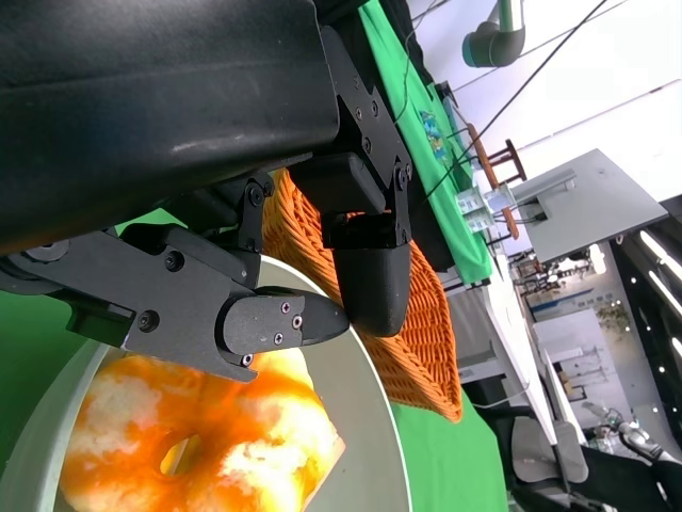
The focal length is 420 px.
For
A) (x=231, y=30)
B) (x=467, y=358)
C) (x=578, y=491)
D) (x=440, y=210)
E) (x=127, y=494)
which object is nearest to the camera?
(x=231, y=30)

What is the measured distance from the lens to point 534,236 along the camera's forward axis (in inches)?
54.28

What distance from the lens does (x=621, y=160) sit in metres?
2.05

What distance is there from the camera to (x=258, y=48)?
69 mm

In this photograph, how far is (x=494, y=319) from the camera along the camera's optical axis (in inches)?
42.43

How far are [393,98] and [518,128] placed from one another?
4.514 ft

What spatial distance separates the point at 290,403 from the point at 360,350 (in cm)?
10.9

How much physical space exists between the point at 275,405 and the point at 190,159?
12.7 cm

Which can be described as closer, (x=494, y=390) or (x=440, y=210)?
(x=440, y=210)

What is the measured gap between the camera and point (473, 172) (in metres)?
1.16

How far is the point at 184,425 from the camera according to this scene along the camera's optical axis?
17.0cm

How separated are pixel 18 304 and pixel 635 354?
5.98 meters

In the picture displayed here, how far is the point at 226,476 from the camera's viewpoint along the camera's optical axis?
0.15m

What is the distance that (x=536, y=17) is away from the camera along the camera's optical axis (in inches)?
66.27

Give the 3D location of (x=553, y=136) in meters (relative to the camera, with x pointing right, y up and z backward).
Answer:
(0.986, 0.582, -1.991)

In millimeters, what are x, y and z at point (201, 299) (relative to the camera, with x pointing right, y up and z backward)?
(-32, -9, -92)

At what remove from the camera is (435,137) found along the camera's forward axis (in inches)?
38.74

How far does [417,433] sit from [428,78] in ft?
3.80

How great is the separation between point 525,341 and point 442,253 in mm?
706

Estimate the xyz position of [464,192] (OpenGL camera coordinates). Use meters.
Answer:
(0.275, 0.154, -0.994)

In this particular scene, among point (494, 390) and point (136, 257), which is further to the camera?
point (494, 390)

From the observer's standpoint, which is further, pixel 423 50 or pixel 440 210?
pixel 423 50

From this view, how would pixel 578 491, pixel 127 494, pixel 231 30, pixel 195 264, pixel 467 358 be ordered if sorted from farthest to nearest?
1. pixel 578 491
2. pixel 467 358
3. pixel 127 494
4. pixel 195 264
5. pixel 231 30
